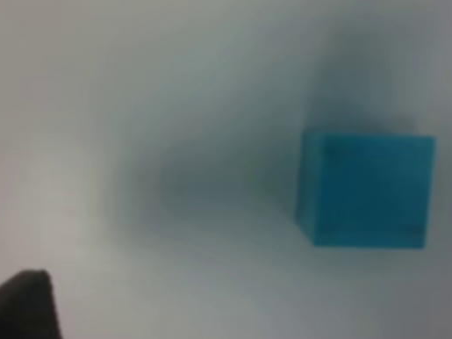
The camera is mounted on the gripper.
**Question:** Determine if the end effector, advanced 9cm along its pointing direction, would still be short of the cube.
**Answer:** No.

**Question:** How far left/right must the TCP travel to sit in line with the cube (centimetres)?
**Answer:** right: 4.1

